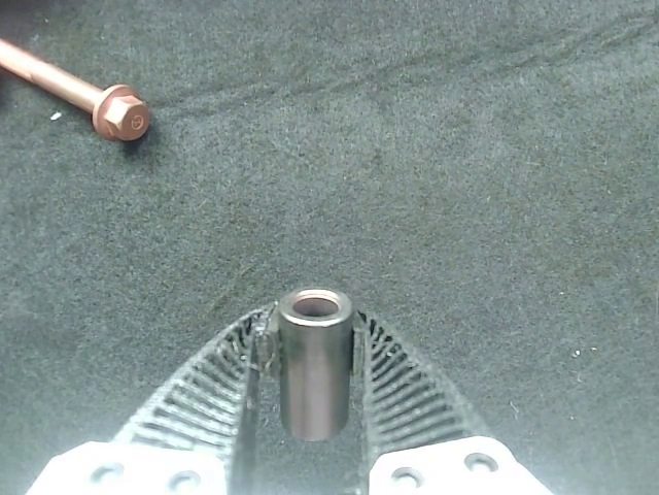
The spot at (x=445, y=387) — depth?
0.095 m
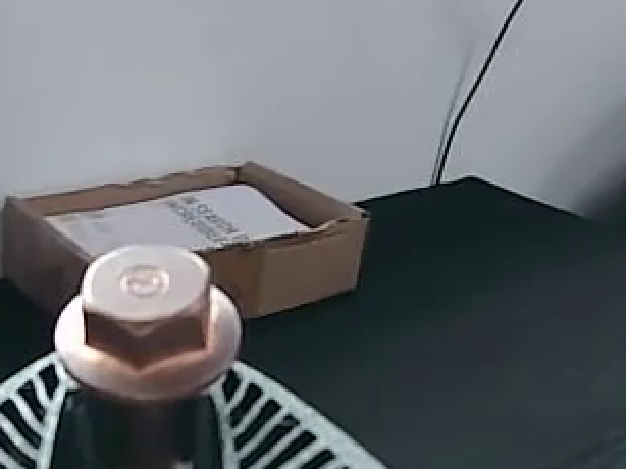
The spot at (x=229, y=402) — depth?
0.118 m
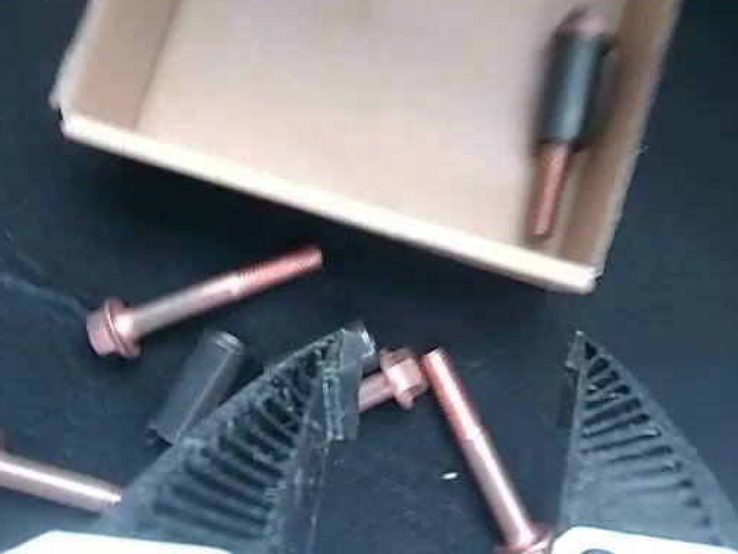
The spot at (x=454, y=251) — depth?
0.188 m
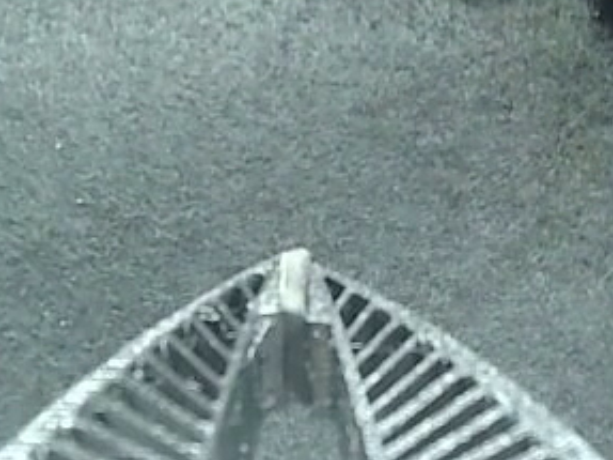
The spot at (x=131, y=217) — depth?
0.159 m
